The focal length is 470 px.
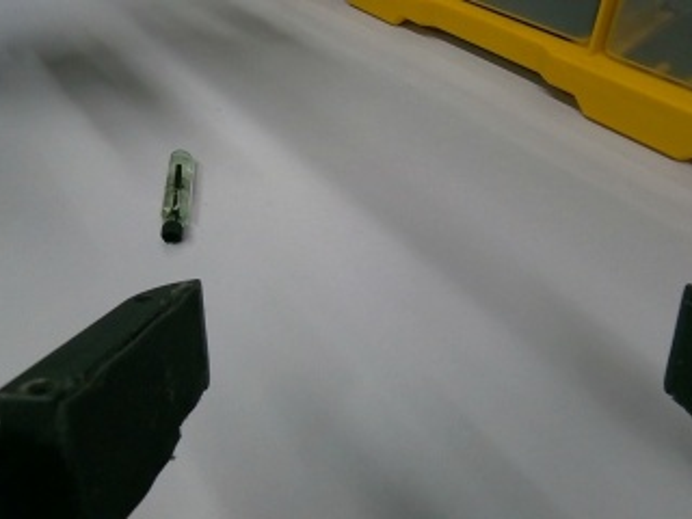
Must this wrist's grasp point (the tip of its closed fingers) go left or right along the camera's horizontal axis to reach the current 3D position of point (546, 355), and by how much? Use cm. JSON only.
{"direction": "right", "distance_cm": 4.6}

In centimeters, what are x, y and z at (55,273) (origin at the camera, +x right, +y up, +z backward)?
(-11.7, -0.6, -20.1)

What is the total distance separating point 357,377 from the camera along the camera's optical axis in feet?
0.502

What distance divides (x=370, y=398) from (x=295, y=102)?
174 mm

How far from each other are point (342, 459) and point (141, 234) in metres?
0.132

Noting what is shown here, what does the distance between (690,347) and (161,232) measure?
0.184 m

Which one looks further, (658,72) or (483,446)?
(658,72)

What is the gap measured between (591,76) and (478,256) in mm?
108

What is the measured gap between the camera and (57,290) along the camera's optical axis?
195mm

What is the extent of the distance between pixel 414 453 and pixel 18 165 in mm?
243

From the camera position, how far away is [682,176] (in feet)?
0.616

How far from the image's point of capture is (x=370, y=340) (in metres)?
0.161

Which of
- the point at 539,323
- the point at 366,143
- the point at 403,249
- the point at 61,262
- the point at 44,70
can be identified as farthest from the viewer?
the point at 44,70

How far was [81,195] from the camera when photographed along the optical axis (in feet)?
0.757

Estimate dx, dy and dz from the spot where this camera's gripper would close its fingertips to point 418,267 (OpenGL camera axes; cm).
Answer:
(0.9, 0.4, -6.7)

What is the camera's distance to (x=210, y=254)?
7.74 inches

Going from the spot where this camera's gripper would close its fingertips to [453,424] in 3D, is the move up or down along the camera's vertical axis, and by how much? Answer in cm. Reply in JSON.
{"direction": "down", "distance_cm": 4.3}

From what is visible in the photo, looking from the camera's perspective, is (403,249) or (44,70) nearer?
(403,249)

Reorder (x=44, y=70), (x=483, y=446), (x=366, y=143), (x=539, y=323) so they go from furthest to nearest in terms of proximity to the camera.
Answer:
(x=44, y=70) → (x=366, y=143) → (x=539, y=323) → (x=483, y=446)

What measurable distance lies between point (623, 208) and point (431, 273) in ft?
0.279

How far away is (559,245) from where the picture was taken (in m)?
0.175

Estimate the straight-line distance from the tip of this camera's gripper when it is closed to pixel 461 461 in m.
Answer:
0.057

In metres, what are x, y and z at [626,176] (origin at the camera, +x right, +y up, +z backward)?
(0.121, 0.036, -0.192)

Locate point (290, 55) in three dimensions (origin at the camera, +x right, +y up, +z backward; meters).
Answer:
(-0.033, 0.126, -0.293)

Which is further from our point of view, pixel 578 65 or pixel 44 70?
pixel 44 70

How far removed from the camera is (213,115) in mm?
260

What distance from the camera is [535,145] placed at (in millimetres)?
212
